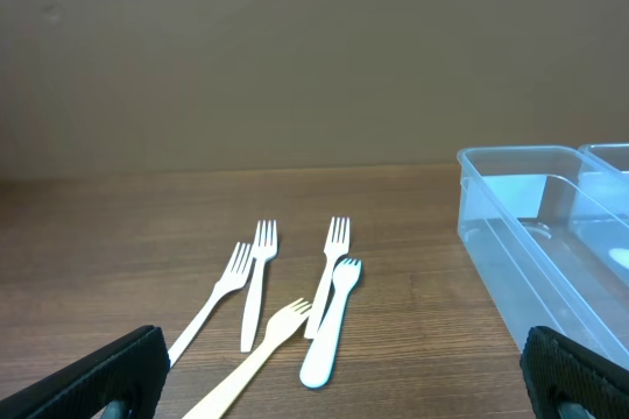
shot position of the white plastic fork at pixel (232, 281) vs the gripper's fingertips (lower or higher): higher
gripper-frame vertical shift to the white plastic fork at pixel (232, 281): 6.2 in down
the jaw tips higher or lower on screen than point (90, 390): higher
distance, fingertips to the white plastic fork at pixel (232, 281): 12.1 in
